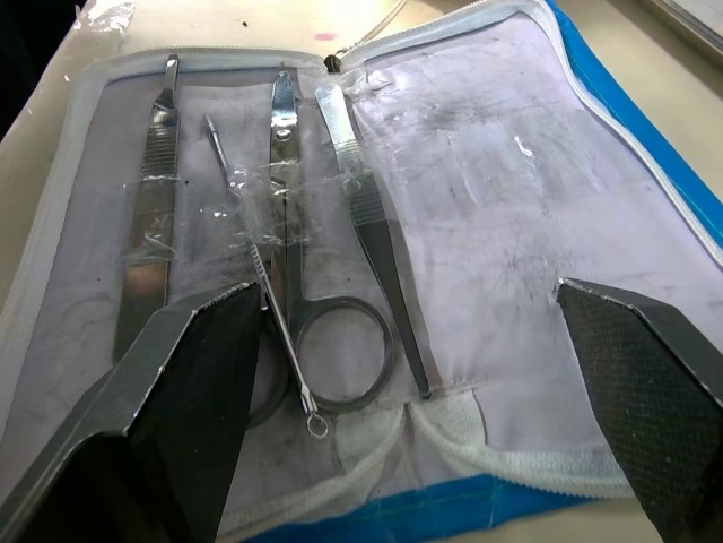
depth from camera for the bright-blue fabric pouch seen at (634, 123)
Answer:
14.1 centimetres
Measure the straight-line distance from the bright-blue fabric pouch seen at (634, 123) to point (251, 362).
Answer:
13.6 centimetres
Find the difference in distance from the camera, point (251, 362) versus point (639, 393).
Answer:
2.3 centimetres
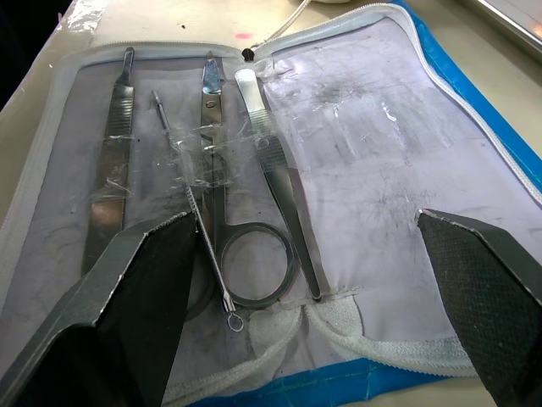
depth from camera for the thin probe seen at (191, 204)
Answer:
11.1 centimetres
Measure the straight-line distance from point (126, 107) to the flat handle seen at (114, 161).
Answer:
3.3 centimetres
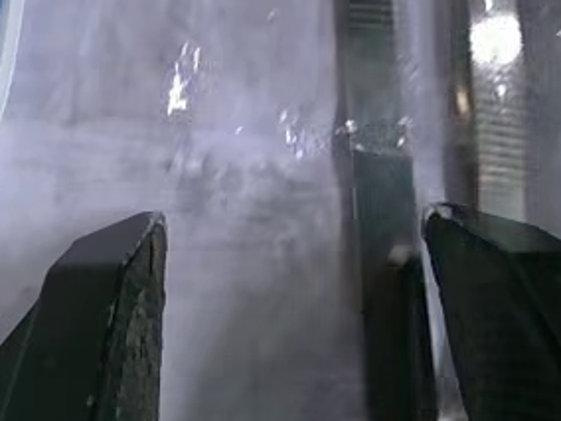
depth from camera for the flat ribbed handle seen at (372, 176)
Answer:
12.4 centimetres
Measure the straight-line distance from the flat ribbed handle seen at (372, 176) to point (475, 137).
Answer:
1.8 centimetres
